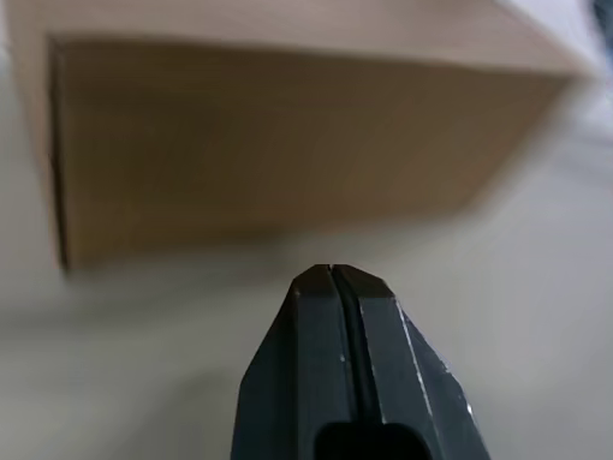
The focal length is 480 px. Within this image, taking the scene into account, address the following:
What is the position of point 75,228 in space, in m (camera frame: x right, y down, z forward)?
(-0.052, 0.000, 0.105)

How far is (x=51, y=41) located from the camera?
0.071 meters

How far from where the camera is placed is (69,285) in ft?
0.373

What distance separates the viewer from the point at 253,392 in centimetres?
6.2

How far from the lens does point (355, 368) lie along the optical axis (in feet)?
0.205

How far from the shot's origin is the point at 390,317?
2.72 inches

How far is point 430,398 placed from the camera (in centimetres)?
6.0

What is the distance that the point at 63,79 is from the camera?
0.248 ft

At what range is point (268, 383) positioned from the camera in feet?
0.206

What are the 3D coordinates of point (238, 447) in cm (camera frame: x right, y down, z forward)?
(-0.8, 2.7, 5.6)

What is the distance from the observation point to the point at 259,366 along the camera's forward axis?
0.215 feet
